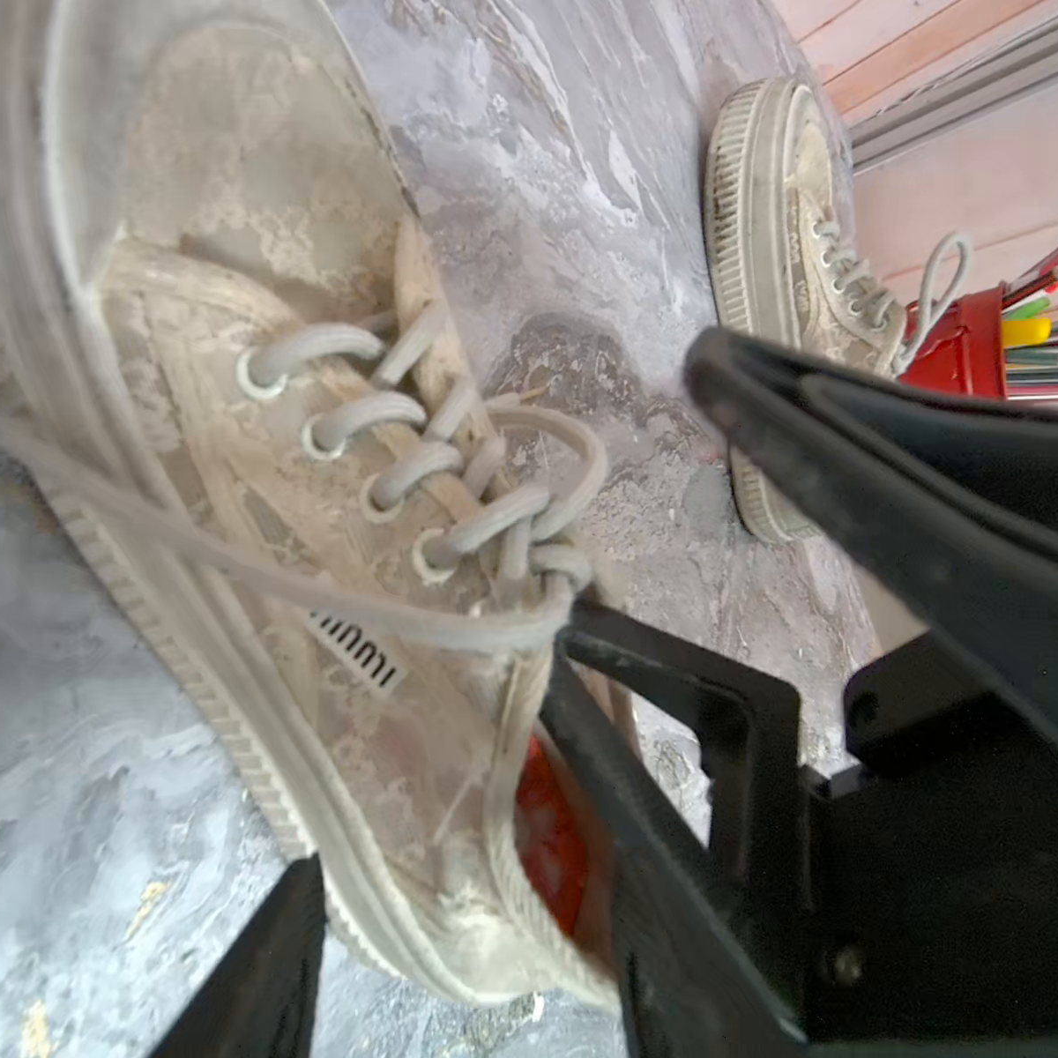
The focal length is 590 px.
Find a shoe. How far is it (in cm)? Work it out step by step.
Pixel: (798, 292)
Edge pixels: (708, 152), (916, 352)
Size in pixels = √((916 − 708)² + (352 − 152)²) = 289 px
Physical size ≈ 15.4 cm
Distance from the camera = focal length × physical size / size in pixels = 590 × 15.4 / 289 = 31.4 cm
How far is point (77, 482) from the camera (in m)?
0.108
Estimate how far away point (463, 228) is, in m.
0.216
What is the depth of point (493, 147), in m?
0.228
